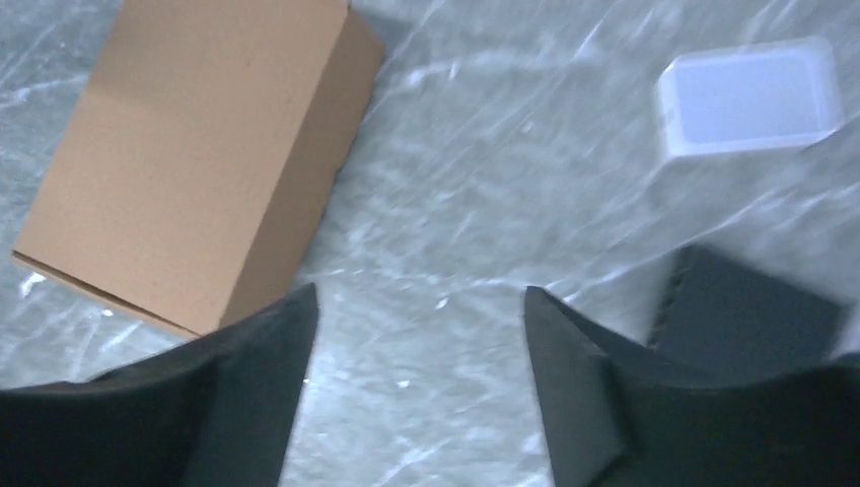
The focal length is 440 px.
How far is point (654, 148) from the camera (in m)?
0.334
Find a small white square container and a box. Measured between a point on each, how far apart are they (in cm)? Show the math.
Small white square container: pixel (747, 98), depth ≈ 30.8 cm
Box: pixel (171, 223), depth ≈ 31.0 cm
Offset in the image plane ≈ 41.7 cm
Depth offset = 31.0 - 30.8 = 0.2 cm
Straight-line distance = √(offset in the image plane² + depth offset²) = √(41.7² + 0.2²) = 41.7 cm
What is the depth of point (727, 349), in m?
0.287
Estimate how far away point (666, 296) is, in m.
0.313
